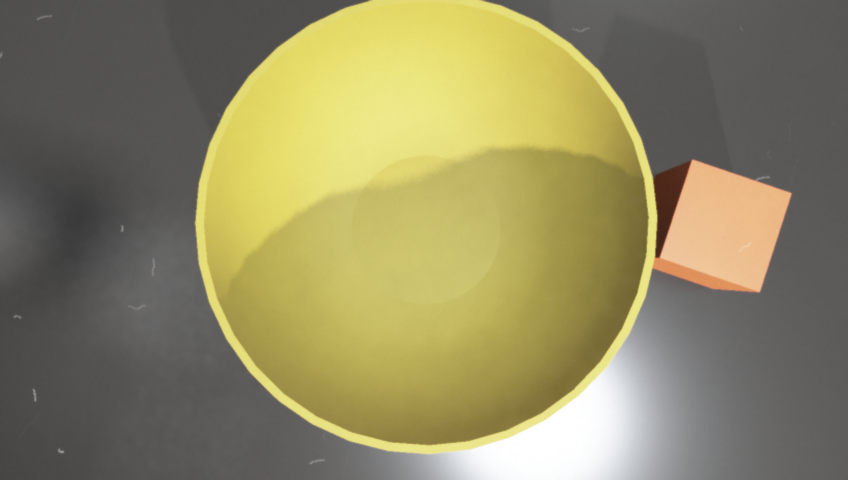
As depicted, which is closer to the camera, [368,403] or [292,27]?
[368,403]

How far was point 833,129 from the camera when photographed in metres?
0.298

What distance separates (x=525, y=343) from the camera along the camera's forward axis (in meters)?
0.271

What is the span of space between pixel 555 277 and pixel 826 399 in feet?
0.458

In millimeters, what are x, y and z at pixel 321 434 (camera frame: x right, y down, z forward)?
(-47, 88, 293)

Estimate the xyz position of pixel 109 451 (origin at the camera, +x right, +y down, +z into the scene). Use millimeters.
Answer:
(-143, 96, 293)

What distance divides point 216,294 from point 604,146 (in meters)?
0.159

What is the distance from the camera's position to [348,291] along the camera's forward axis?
0.289 metres

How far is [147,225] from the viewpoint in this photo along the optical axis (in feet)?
0.974

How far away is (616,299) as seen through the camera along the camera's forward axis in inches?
9.69

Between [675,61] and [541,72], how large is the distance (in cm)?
8.4

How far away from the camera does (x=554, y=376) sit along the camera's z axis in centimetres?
24.8

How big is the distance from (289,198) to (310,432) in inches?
4.20

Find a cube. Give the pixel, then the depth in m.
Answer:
(716, 226), 0.255 m

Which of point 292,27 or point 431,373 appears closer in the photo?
point 431,373

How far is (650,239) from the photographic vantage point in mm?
235

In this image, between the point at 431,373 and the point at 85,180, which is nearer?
the point at 431,373

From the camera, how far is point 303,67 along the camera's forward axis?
25.2 centimetres
